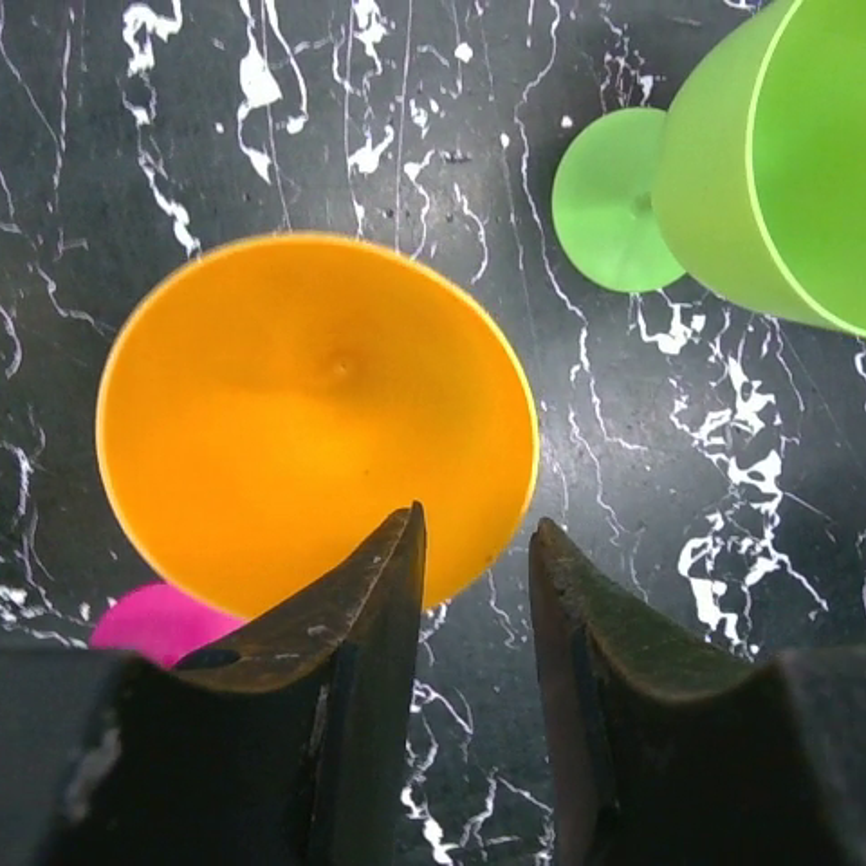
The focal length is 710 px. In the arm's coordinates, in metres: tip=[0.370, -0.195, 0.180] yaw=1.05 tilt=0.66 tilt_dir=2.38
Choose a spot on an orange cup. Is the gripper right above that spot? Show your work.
Orange cup: pixel (302, 386)
Spot straight below the gripper: (463, 504)
Offset right in the image ≈ -0.039 m
Offset up in the image ≈ 0.019 m
Image right, in the arm's axes = (cos(yaw), sin(yaw)) = (cos(1.05), sin(1.05)) = (0.498, 0.867)
Image up, in the arm's axes = (-sin(yaw), cos(yaw)) = (-0.867, 0.498)
Move = offset right * image right + offset up * image up = -0.039 * (0.498, 0.867) + 0.019 * (-0.867, 0.498) = (-0.036, -0.024) m
Target = tip + move = (0.370, -0.195) + (-0.036, -0.024) = (0.334, -0.219) m
Length of the move = sqrt((-0.036)^2 + (-0.024)^2) = 0.043 m
Lined up (within 0.02 m)? 0.043 >= 0.02, so no
